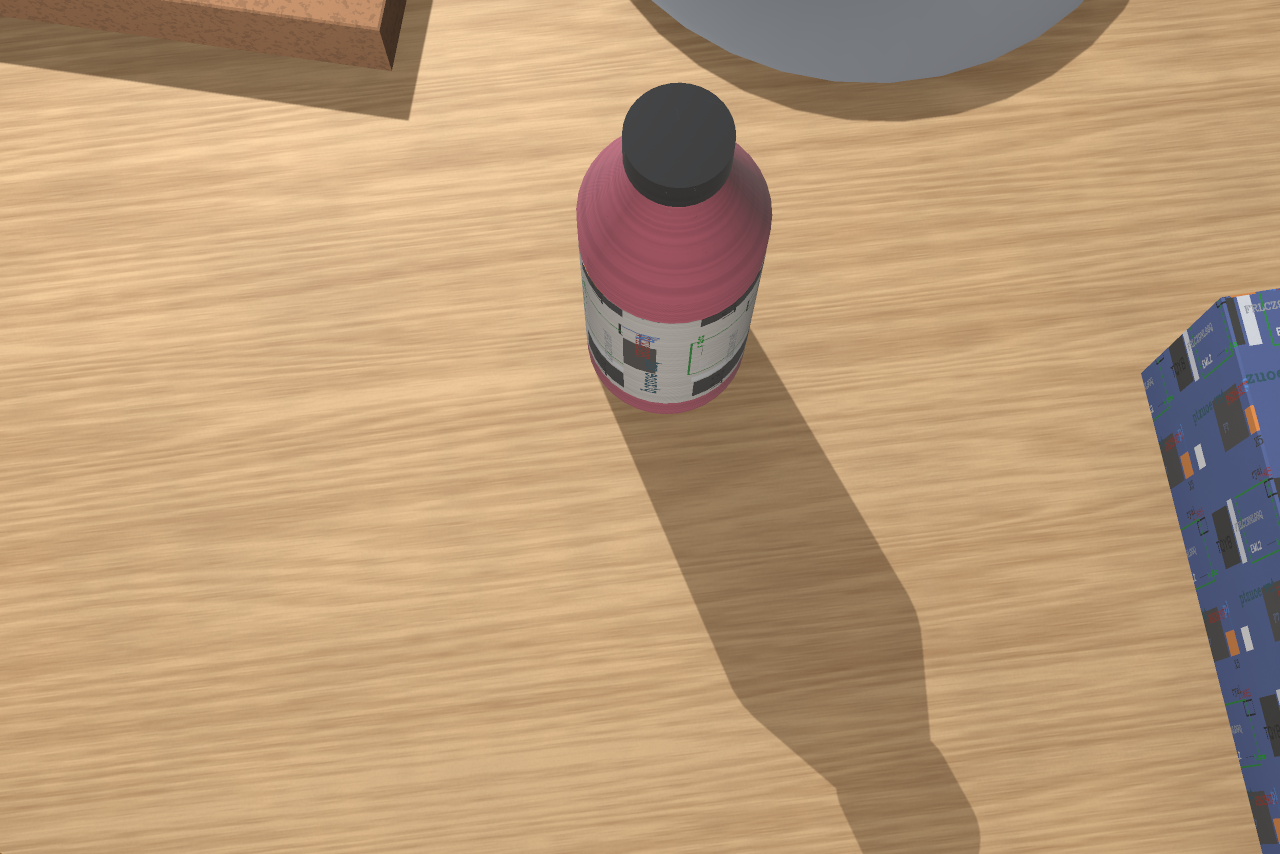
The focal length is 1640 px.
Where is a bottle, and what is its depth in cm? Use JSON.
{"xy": [671, 251], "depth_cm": 45.8}
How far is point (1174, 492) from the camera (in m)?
0.58
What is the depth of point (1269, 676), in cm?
52.4
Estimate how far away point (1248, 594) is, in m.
0.53
